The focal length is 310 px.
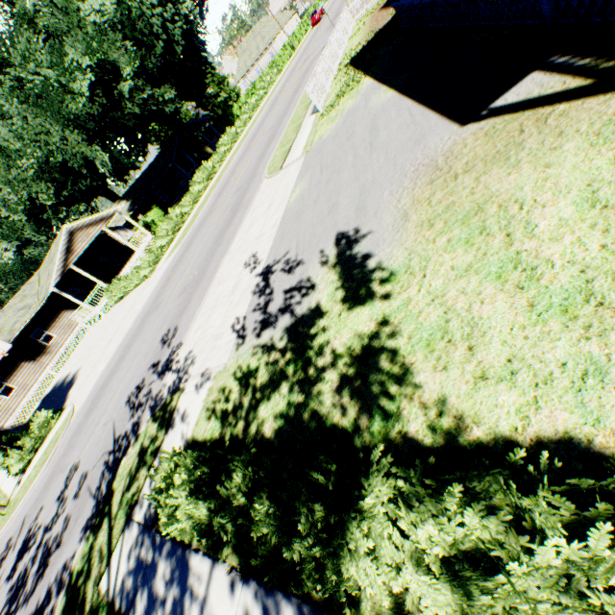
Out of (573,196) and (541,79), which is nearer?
(573,196)

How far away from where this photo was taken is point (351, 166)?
923cm

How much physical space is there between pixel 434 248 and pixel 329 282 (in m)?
2.29

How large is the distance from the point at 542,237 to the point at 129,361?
1543cm

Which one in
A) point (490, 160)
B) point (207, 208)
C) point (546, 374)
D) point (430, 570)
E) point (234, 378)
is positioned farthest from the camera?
point (207, 208)

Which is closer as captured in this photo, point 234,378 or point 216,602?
point 216,602

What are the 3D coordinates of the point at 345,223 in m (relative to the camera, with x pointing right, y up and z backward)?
(0.93, 2.07, -7.56)

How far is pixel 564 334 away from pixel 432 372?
1.39 metres

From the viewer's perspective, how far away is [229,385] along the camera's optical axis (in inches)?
278

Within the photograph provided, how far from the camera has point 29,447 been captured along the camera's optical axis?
52.2 feet

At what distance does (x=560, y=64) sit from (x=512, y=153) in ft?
6.97

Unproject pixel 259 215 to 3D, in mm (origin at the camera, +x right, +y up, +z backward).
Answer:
(-1946, 3754, -12578)

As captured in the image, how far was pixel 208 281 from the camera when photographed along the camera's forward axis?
41.5 feet

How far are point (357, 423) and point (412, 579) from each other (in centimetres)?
183

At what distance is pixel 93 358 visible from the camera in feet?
67.9

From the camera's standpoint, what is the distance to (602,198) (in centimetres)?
367

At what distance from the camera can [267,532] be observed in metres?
3.52

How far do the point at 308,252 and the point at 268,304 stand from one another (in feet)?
5.62

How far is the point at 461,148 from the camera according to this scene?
19.9ft

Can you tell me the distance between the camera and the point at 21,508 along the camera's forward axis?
1273 cm

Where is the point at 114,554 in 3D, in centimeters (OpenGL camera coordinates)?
(-391, -502, -623)

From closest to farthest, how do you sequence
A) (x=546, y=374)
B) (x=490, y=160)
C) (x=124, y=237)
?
1. (x=546, y=374)
2. (x=490, y=160)
3. (x=124, y=237)
